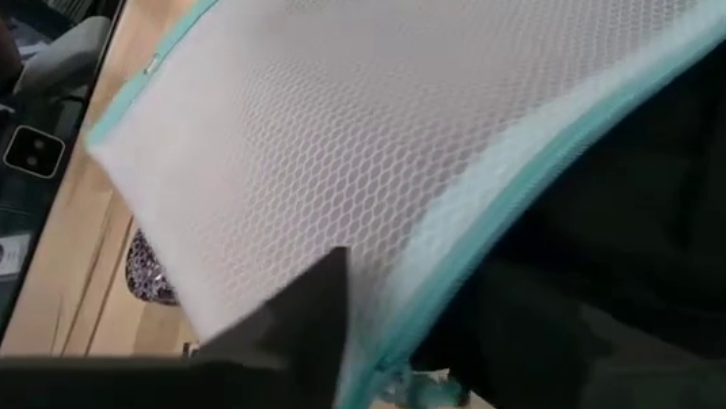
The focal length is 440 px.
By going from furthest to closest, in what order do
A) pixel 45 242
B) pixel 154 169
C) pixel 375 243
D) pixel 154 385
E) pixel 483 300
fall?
pixel 45 242 → pixel 154 169 → pixel 375 243 → pixel 483 300 → pixel 154 385

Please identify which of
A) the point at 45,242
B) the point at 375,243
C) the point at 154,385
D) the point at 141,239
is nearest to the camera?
the point at 154,385

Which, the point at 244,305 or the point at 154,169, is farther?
the point at 154,169

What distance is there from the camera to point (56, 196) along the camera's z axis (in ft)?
1.438

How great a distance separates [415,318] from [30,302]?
0.434 m

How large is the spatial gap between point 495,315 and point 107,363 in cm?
7.1

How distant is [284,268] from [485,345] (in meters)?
0.066

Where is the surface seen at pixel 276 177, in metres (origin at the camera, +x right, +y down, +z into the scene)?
(-0.030, -0.009, 0.153)

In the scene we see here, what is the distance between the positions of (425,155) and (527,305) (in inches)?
2.28

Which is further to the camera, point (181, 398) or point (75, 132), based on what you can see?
point (75, 132)

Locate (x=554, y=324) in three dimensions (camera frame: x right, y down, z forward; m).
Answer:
(0.030, 0.018, 0.068)

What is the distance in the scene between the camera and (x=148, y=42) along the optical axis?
45.6 cm

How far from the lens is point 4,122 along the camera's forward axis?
76.3 centimetres

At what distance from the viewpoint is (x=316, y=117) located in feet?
0.507

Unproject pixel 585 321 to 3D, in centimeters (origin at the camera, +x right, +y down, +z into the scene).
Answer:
(3.5, 1.8, 6.8)

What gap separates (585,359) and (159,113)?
21.7 cm

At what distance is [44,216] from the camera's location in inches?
17.18

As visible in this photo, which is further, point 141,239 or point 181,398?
point 141,239

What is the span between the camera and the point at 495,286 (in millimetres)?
87

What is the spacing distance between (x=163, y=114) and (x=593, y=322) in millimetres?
210

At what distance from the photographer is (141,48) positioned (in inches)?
18.04

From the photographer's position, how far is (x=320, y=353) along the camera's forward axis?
7.1cm

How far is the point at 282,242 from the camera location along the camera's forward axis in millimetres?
140
